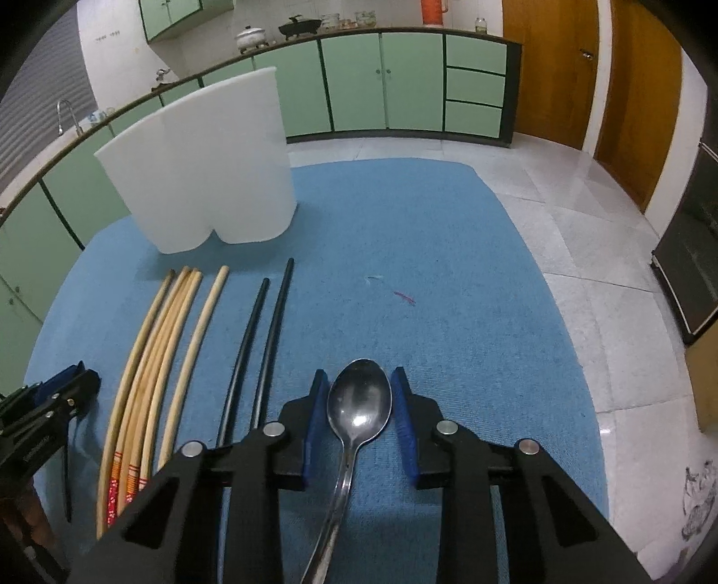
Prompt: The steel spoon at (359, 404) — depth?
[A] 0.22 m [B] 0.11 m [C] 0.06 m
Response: [B] 0.11 m

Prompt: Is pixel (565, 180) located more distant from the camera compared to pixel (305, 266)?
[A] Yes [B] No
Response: [A] Yes

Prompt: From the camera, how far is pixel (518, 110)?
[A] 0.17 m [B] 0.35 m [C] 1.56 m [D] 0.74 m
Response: [C] 1.56 m

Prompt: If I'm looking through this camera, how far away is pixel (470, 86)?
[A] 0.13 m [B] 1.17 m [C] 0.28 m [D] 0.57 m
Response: [B] 1.17 m

